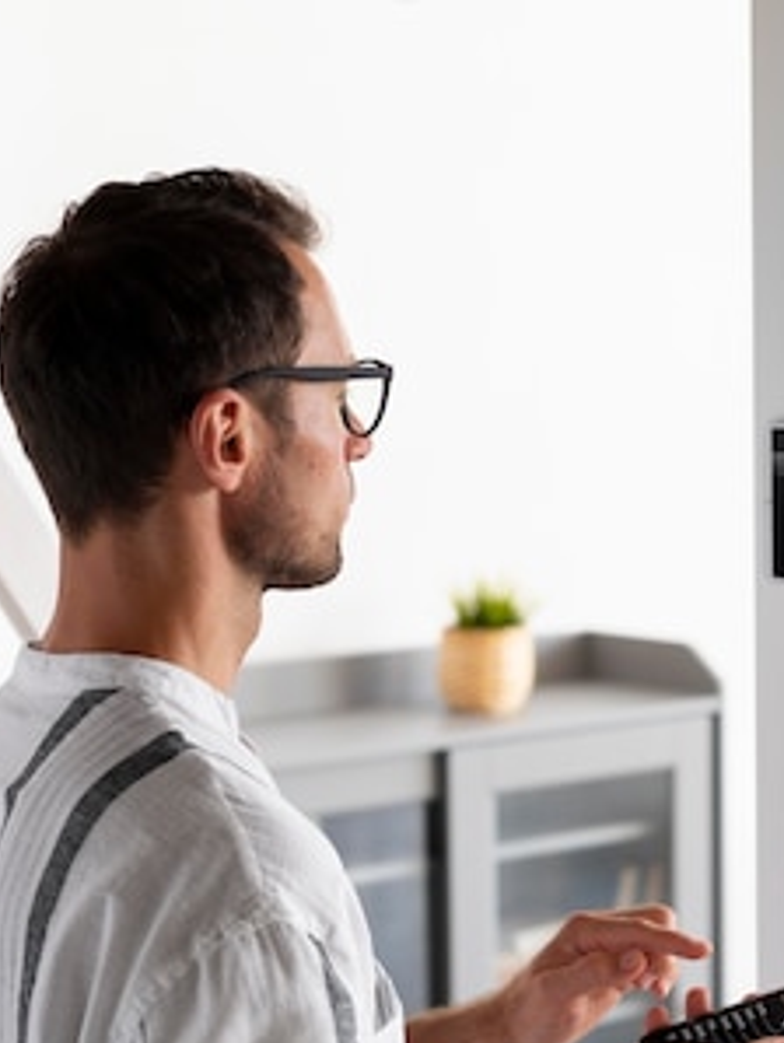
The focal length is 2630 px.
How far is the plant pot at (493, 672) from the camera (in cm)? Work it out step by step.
Edge pixels: (437, 672), (535, 672)
Real size ≈ 15.3 cm
Size in pixels = 535 - 437 = 98 px
Depth = focal length · real size / size in pixels = 2630 · 15.3 / 98 = 410.6 cm
